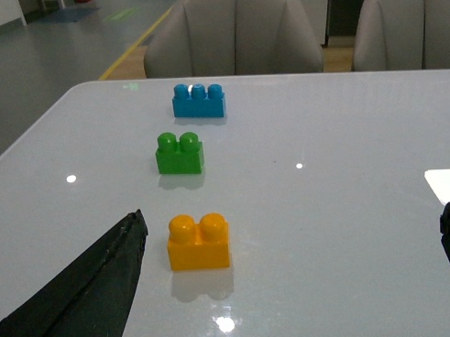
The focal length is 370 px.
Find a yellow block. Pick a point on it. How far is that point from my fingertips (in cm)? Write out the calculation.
Where the fingertips would meet: at (282, 206), depth: about 10.2 cm
Yellow block: at (199, 242), depth: about 37.4 cm
Forward = object depth - fingertip depth = 37.4 - 10.2 = 27.2 cm
Right of the fingertips: about -6.1 cm
Down from the fingertips: about 9.4 cm
Distance = sqrt(forward^2 + right^2 + down^2) = sqrt(27.2^2 + (-6.1)^2 + 9.4^2) = 29.4 cm
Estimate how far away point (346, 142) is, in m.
0.616
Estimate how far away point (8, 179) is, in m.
0.562
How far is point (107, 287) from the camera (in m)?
0.079
